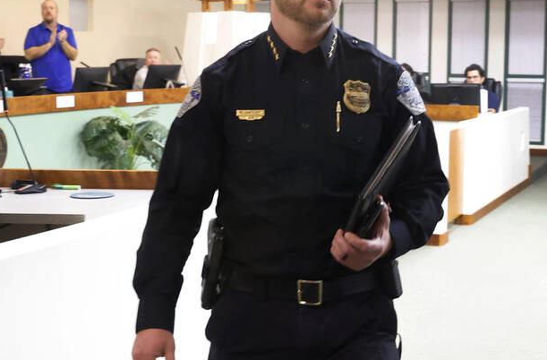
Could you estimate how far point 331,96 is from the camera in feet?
6.41

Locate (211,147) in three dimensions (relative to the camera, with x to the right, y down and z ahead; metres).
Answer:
(-0.12, -0.06, 1.97)

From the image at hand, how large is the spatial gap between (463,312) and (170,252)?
3678 millimetres

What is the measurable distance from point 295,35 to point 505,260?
16.9 ft

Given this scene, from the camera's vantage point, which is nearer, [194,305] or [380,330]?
[380,330]

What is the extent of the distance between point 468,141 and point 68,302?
18.3 feet

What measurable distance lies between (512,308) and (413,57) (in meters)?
9.24

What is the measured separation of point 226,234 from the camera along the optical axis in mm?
1994

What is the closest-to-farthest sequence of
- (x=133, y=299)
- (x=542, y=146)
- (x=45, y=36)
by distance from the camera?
(x=133, y=299)
(x=45, y=36)
(x=542, y=146)

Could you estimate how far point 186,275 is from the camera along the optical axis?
371 centimetres

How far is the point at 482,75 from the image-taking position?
41.5ft

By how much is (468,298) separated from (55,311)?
10.8ft

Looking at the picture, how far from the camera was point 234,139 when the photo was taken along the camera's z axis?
6.43 feet

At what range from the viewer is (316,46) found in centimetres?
199

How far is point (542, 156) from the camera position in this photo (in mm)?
13463

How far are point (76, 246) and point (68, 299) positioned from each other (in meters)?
0.16

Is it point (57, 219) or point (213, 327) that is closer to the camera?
point (213, 327)

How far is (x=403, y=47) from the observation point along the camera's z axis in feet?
47.4

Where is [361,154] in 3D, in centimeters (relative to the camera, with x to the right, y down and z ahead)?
(17, -5, 195)

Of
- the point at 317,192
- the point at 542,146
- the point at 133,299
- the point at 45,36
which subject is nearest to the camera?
the point at 317,192

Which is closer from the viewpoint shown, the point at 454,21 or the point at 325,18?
the point at 325,18

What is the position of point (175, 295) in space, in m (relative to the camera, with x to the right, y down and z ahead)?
(-0.19, 0.23, 1.98)

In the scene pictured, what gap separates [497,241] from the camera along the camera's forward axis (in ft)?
24.6
